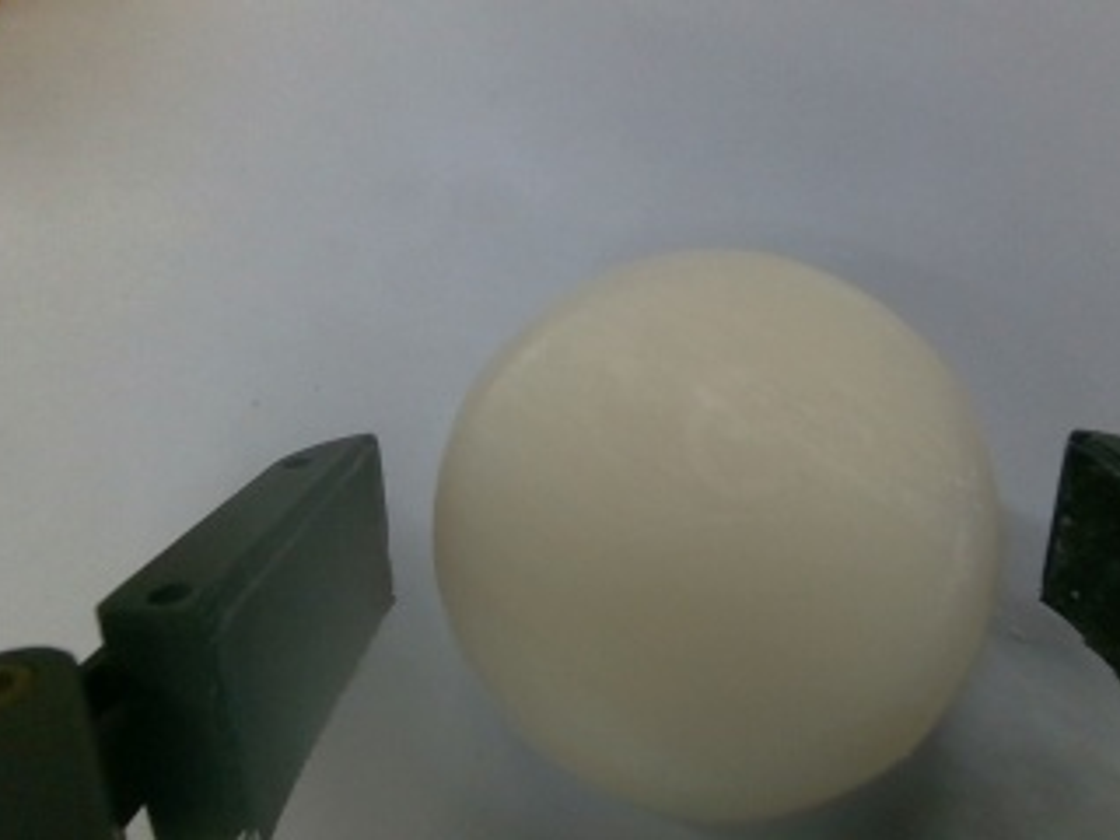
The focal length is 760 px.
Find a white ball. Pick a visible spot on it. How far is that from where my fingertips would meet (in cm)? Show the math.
Where the fingertips would meet: pixel (706, 463), depth ≈ 11.2 cm
White ball: pixel (715, 502), depth ≈ 8.6 cm
Ahead = object depth - fingertip depth = 8.6 - 11.2 = -2.6 cm
Right of the fingertips ≈ -0.1 cm
Down from the fingertips ≈ 0.3 cm
Total distance = √(ahead² + right² + down²) = √((-2.6)² + (-0.1)² + 0.3²) = 2.6 cm
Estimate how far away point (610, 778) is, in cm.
8.7
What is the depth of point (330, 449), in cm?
8.9
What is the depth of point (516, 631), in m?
0.09
